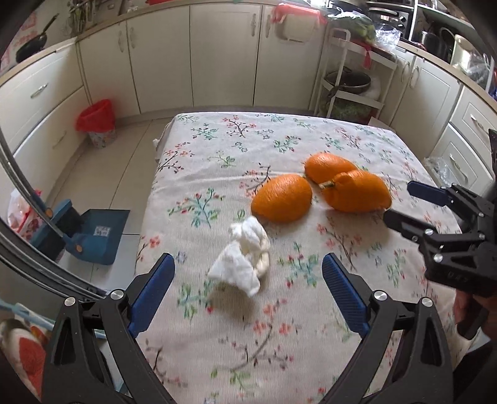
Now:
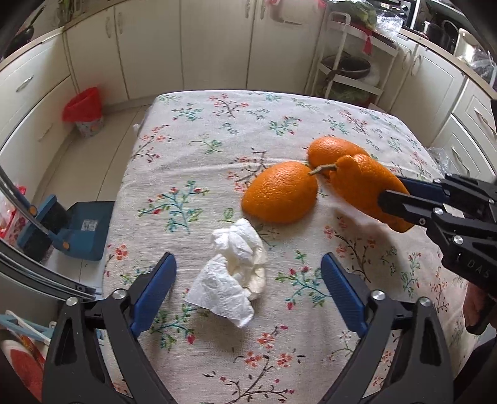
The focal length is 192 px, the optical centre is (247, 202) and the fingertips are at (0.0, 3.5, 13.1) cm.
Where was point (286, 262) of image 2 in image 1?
[286, 251]
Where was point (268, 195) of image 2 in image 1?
[272, 200]
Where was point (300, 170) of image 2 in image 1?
[297, 181]
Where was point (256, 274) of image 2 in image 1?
[262, 257]
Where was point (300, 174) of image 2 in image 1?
[297, 184]
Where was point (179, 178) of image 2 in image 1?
[201, 186]
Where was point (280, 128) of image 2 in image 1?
[282, 146]
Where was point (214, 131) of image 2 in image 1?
[228, 149]
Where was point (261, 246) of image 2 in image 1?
[266, 237]
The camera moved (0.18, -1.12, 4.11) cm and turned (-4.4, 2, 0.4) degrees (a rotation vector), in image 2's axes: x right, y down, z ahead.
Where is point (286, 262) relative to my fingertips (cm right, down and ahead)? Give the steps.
Same point in image 1: (286, 251)
Lens distortion: small
Corrected for the turn = (286, 251) rotated by (4.4, -2, -0.4) degrees = (279, 235)
Shift in y = 235 − 262 = -27 px
Pixels from centre = 235 − 202 = 33 px
Depth = (focal length × move down − pixels from centre × move ahead) ÷ shift = (192 × (-1.12) − 33 × 4.11) ÷ (-27) = (-215.04 − 135.63) ÷ (-27) = -350.67 ÷ (-27) = 13.0 cm
Right of the camera ≈ 2.8 cm
Down from the camera ≈ 4.3 cm
From the fingertips = (right, down, depth) − fingertips = (2.8, 4.3, 13.0) − (0.0, 3.5, 13.1) = (2.8, 0.8, -0.1) cm
Would the fingertips close on that exact spot? maybe
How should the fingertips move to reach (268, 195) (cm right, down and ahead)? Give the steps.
Same point in image 1: (272, 200)
Lens distortion: small
Corrected for the turn = (272, 200) rotated by (4.4, -2, -0.4) degrees = (265, 185)
Shift in y = 185 − 195 = -10 px
Pixels from centre = 185 − 202 = -17 px
Depth = (focal length × move down − pixels from centre × move ahead) ÷ shift = (192 × (-1.12) − (-17) × 4.11) ÷ (-10) = (-215.04 − (-69.87)) ÷ (-10) = -145.17 ÷ (-10) = 14.5 cm
Right of the camera = (x − centre x) × depth ÷ focal length = (268 − 247) × 14.5 ÷ 192 = 1.6 cm
Down from the camera = (y − centre y) × depth ÷ focal length = (195 − 202) × 14.5 ÷ 192 = -0.5 cm
From the fingertips = (right, down, depth) − fingertips = (1.6, -0.5, 14.5) − (0.0, 3.5, 13.1) = (1.6, -4.0, 1.4) cm
Would the fingertips close on that exact spot? no
